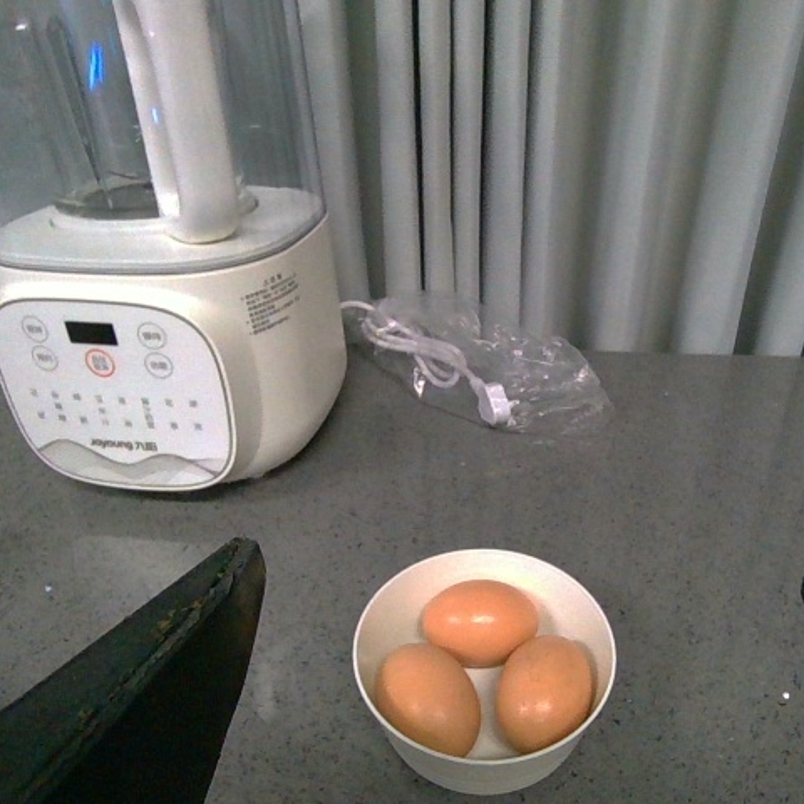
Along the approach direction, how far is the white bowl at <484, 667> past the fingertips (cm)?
Approximately 14.1 cm.

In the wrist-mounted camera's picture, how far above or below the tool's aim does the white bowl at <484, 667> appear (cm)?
Move 19.9 cm down.

